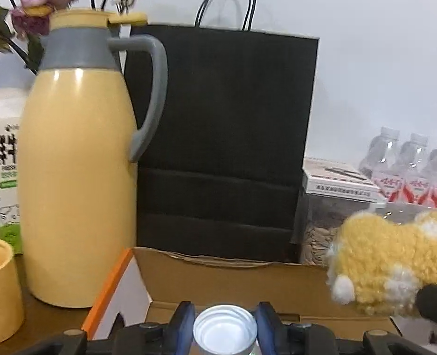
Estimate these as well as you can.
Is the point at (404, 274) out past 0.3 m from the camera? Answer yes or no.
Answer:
No.
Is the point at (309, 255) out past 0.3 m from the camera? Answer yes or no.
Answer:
Yes.
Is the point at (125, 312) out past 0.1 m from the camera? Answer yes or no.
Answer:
Yes.
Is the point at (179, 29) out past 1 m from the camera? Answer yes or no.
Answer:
No.
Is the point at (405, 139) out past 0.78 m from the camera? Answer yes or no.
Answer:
No.
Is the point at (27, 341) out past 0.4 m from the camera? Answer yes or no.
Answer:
No.
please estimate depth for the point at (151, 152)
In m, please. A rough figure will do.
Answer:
0.47 m.
